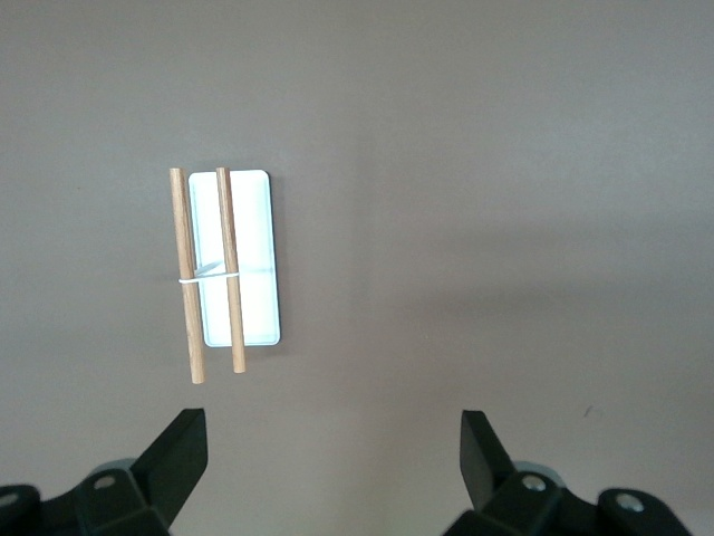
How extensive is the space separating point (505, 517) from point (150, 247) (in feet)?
1.98

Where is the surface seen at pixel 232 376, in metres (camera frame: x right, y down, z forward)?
(-0.185, 0.150, 0.623)

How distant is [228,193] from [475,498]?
42.2 centimetres

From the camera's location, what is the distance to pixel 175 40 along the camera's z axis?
0.55 meters

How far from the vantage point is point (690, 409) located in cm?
63.1

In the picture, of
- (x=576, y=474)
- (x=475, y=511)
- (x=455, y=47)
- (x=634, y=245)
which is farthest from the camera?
(x=576, y=474)

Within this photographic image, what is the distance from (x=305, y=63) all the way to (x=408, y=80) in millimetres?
136

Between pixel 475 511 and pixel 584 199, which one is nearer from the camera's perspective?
pixel 475 511

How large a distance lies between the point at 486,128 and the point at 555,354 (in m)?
0.33

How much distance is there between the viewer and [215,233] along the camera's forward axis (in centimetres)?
58.1

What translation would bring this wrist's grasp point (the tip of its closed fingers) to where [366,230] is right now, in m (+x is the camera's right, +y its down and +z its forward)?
(0.018, -0.120, 0.425)

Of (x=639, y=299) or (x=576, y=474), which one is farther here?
(x=576, y=474)

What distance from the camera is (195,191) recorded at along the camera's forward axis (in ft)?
1.88

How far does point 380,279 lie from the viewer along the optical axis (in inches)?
23.62

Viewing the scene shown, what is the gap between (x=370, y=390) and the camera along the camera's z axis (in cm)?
62.6

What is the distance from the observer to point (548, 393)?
0.63 metres

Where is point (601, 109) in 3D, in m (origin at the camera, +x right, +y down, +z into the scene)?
(0.318, -0.214, 0.564)

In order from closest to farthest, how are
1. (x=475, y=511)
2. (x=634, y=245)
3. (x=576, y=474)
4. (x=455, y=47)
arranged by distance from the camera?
(x=475, y=511)
(x=455, y=47)
(x=634, y=245)
(x=576, y=474)

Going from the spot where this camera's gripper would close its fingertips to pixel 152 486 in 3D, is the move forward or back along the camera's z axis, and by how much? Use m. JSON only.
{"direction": "back", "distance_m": 0.050}

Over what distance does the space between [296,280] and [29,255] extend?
37.2 centimetres

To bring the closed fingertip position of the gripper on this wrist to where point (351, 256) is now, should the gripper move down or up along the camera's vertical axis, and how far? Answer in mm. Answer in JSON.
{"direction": "up", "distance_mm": 85}

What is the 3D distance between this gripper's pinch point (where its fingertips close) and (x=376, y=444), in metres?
0.51

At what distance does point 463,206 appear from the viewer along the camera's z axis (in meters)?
0.58

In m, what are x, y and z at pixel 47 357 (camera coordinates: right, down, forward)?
(-0.452, 0.123, 0.618)

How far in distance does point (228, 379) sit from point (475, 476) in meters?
0.55

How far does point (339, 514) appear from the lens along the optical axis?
0.66m

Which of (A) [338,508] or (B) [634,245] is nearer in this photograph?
(B) [634,245]
